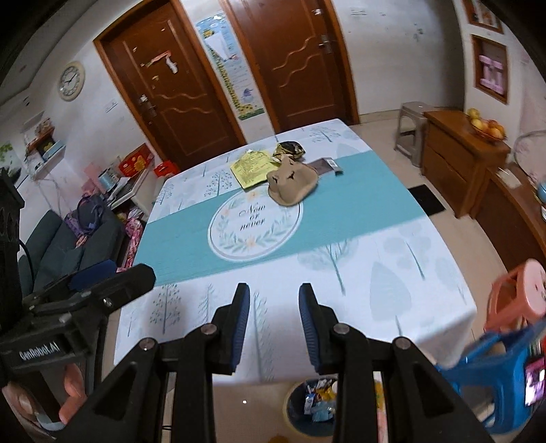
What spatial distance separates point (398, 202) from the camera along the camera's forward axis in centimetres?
32.2

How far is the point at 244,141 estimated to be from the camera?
1.93 m

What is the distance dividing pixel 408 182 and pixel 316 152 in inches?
42.52

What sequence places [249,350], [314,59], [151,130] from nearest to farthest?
[249,350] → [314,59] → [151,130]

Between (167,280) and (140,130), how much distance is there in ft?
6.66

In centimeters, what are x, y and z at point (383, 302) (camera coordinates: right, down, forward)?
(14.3, 8.8, 23.5)

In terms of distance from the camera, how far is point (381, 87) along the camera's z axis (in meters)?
1.55

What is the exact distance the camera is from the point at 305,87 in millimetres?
1709

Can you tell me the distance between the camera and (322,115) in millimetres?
1951

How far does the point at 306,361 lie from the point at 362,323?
85 millimetres

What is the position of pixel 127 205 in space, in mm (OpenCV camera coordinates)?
(-1481, -294, 1729)

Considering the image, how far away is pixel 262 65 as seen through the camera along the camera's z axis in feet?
4.90

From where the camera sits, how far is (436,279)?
22.1 centimetres

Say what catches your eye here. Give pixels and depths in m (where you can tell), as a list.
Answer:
- yellow printed wrapper (252, 167): 0.513 m
- trash bin (316, 406): 0.567 m
- pink stool (522, 290)
- sofa (61, 245)
- table (375, 273): 0.263 m
- wooden cabinet (457, 157)

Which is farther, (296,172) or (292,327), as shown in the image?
(296,172)

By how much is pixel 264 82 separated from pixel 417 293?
2.12m

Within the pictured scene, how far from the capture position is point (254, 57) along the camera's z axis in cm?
130.4

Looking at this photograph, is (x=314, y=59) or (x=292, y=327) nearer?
(x=292, y=327)
